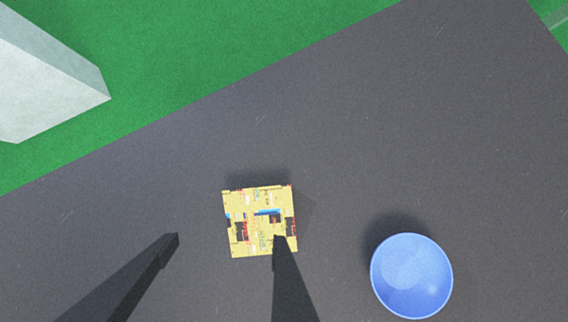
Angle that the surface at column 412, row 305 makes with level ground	50°
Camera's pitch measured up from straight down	8°
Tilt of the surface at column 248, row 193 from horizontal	19°
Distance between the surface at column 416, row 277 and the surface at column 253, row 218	0.22 m
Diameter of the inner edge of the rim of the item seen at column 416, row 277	0.09 m
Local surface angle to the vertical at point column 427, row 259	51°
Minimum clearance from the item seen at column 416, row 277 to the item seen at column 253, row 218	0.09 m
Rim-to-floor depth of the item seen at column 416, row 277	0.03 m
